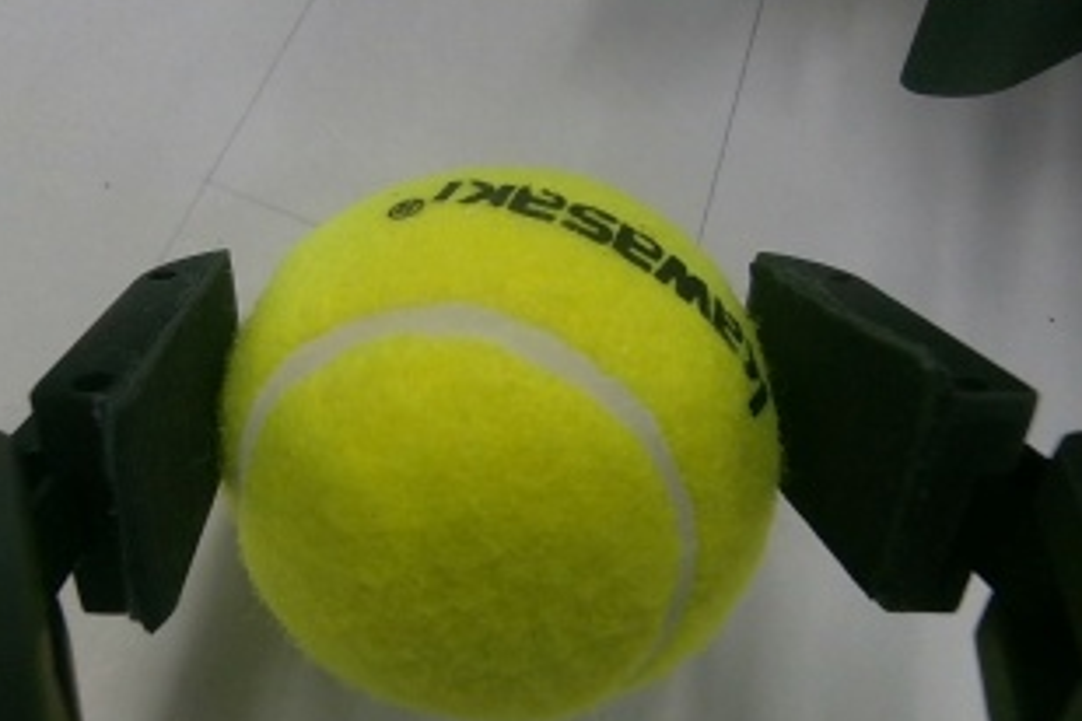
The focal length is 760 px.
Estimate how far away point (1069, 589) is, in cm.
6.1
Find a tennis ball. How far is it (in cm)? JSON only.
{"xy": [505, 449], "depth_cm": 6.6}
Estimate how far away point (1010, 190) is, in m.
0.179
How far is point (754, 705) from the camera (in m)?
0.128
